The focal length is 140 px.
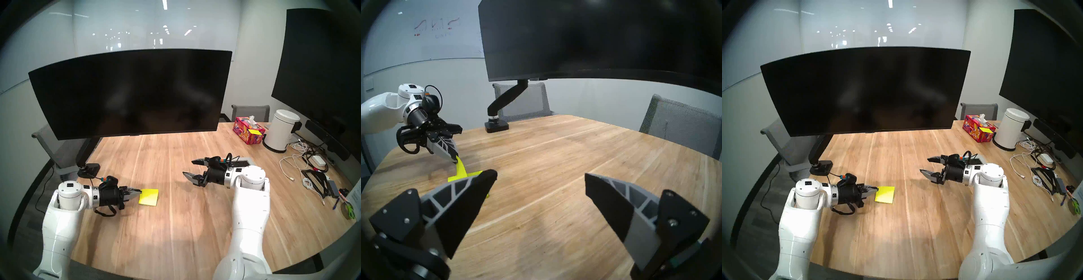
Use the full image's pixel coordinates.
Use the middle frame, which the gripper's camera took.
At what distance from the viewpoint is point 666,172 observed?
31.2cm

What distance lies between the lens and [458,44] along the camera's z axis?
4.557 feet

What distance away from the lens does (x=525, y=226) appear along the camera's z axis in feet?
0.660

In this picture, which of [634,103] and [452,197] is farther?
[634,103]

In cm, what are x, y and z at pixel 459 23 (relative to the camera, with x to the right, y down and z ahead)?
(-92.7, -130.8, 130.2)

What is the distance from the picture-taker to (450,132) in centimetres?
32.6

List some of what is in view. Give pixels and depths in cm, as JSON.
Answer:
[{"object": "sticky note", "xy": [461, 168], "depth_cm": 25.1}]

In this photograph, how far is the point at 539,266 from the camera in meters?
0.147

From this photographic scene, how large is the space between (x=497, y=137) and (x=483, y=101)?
142.3 cm

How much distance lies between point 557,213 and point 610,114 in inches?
95.51

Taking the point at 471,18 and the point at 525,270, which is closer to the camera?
the point at 525,270

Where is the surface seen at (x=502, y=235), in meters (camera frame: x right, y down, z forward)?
(-0.055, 0.146, 0.185)

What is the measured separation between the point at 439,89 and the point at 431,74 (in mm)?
191

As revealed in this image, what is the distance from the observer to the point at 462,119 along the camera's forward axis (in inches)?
65.93

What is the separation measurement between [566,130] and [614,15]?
0.477 metres

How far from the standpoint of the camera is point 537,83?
1147 millimetres

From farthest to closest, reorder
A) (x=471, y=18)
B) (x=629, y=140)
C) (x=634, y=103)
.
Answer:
(x=634, y=103) → (x=471, y=18) → (x=629, y=140)

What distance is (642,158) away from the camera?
38.3 centimetres
